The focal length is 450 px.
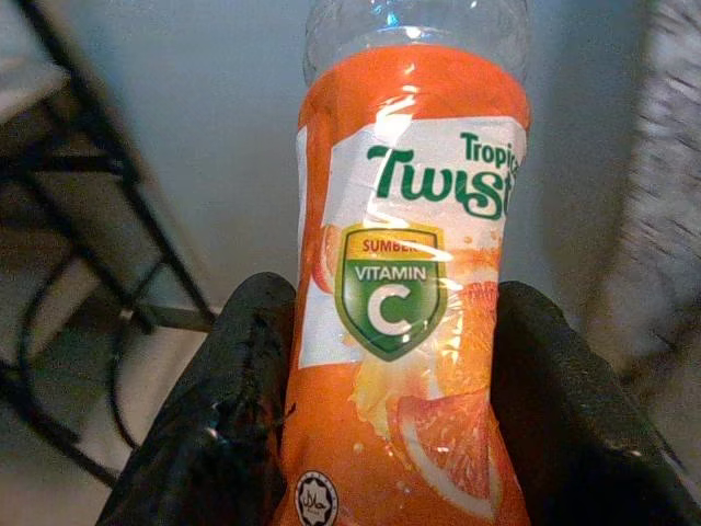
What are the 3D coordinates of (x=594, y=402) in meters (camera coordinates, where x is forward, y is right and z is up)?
(0.061, 0.034, -0.019)

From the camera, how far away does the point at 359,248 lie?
0.071 m

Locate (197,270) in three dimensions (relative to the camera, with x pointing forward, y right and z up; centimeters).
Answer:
(90.8, -30.5, -2.0)

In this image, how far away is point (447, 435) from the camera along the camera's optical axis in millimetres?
64

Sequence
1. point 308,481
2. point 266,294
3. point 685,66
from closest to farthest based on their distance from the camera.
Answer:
point 308,481 < point 266,294 < point 685,66

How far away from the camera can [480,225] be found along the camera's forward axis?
0.236 ft

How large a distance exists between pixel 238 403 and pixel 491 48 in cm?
7.3

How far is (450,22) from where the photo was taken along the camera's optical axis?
0.079 m

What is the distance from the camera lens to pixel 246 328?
75 millimetres

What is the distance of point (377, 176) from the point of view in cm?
7.1

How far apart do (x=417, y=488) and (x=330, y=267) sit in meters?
0.034

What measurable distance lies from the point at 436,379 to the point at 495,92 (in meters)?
0.048

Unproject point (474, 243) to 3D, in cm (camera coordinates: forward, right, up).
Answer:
(7.1, 2.0, 0.3)

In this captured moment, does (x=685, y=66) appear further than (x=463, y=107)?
Yes

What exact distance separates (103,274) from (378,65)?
38.16 inches

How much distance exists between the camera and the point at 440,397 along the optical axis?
6.5 cm

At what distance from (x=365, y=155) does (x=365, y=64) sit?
0.016m

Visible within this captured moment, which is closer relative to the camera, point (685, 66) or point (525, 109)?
point (525, 109)

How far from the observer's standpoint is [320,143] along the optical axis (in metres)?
0.080

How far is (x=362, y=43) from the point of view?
0.266 ft

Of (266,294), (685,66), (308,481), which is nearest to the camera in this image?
(308,481)

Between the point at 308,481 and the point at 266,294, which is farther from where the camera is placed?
the point at 266,294

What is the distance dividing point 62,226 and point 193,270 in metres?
0.245
